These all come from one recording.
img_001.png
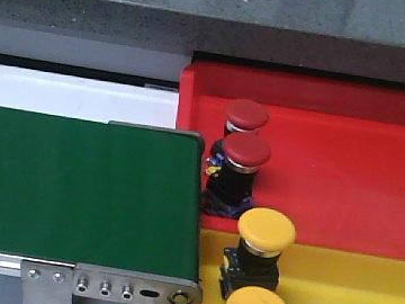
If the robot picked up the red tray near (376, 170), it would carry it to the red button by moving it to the left in the frame.
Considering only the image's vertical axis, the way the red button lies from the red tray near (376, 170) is up.
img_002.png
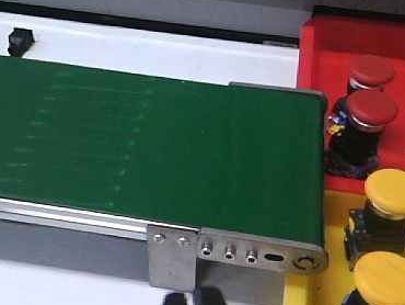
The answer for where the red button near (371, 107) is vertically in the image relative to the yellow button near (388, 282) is up.
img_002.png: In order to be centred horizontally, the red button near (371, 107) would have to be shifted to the left.
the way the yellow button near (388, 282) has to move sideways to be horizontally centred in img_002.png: left.
